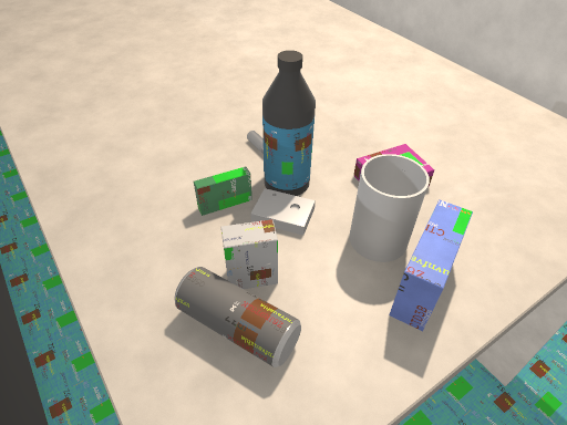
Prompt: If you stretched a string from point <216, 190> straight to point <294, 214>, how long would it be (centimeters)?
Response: About 10.9 centimeters

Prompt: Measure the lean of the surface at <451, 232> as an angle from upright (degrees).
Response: About 90°

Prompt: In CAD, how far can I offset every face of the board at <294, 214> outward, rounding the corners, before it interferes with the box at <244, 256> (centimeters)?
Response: About 5.8 centimeters

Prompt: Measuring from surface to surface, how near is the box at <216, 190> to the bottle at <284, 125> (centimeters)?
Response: About 2.9 centimeters

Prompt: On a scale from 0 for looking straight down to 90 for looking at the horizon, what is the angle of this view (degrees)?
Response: About 44°

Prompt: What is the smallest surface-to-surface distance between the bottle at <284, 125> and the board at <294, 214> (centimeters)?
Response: About 0.7 centimeters

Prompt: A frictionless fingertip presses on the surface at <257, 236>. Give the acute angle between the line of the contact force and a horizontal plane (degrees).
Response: About 89°

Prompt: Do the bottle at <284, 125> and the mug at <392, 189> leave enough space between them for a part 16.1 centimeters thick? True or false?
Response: False

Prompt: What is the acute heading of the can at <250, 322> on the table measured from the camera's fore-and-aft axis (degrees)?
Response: About 59°

